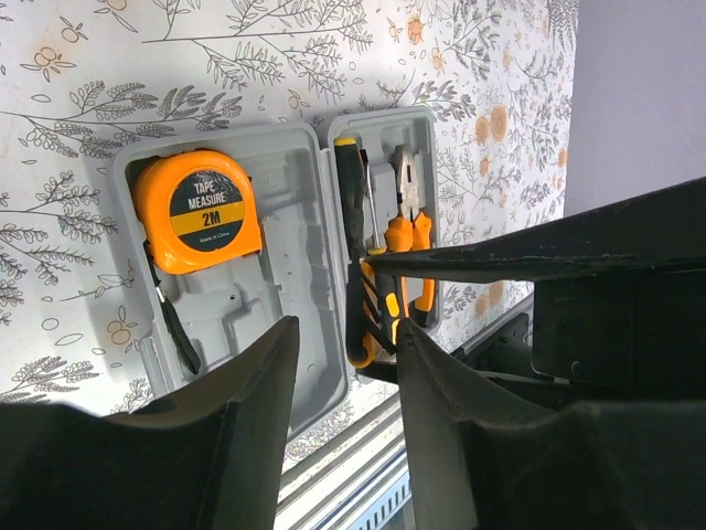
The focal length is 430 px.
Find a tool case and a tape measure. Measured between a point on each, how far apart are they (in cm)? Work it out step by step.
Tool case: pixel (228, 303), depth ≈ 24.8 cm
Tape measure: pixel (194, 198), depth ≈ 20.7 cm
Offset across the image ≈ 5.4 cm
Depth offset = 24.8 − 20.7 = 4.1 cm
Total distance = √(offset across the image² + depth offset²) = √(5.4² + 4.1²) = 6.8 cm
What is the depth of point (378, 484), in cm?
41.4
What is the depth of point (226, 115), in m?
0.241
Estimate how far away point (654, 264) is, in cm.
11.7
